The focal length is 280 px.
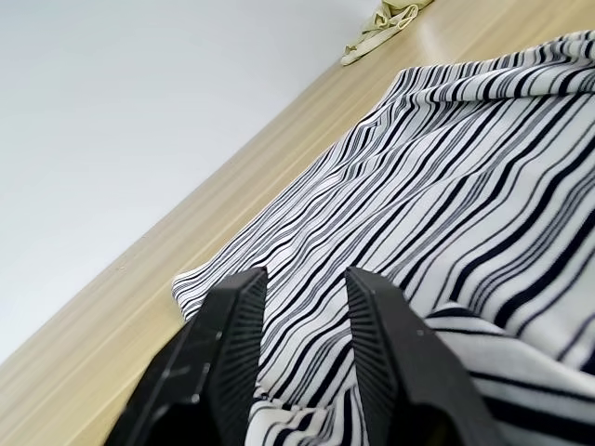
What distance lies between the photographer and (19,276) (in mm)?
464

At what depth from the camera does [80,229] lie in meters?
0.49

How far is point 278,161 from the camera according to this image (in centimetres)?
42.9

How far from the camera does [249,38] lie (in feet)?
1.84

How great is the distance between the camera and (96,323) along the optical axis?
0.37 m

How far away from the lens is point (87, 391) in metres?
0.26

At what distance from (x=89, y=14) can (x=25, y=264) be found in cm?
41.8

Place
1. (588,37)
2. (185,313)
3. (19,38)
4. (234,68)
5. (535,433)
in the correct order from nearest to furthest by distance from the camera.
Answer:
1. (535,433)
2. (588,37)
3. (185,313)
4. (19,38)
5. (234,68)

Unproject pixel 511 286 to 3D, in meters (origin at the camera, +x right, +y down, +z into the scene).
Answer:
(0.082, 0.018, 0.111)

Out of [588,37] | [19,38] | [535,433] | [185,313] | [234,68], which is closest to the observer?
[535,433]

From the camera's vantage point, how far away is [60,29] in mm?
424

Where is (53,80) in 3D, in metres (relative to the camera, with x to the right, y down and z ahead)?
(-0.387, -0.252, 0.433)

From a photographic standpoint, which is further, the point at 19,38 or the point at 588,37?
the point at 19,38

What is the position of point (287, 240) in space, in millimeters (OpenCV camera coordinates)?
(-13, -2, 252)

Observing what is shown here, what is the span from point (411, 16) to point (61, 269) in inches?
31.24

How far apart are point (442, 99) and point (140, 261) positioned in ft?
1.52

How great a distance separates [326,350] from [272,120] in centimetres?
58.1

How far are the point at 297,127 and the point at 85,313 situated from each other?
444mm

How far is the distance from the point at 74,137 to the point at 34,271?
23.7cm

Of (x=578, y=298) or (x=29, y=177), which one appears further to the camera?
(x=29, y=177)

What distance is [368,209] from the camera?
211mm

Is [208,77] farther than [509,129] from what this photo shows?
Yes

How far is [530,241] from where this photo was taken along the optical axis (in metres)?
0.12
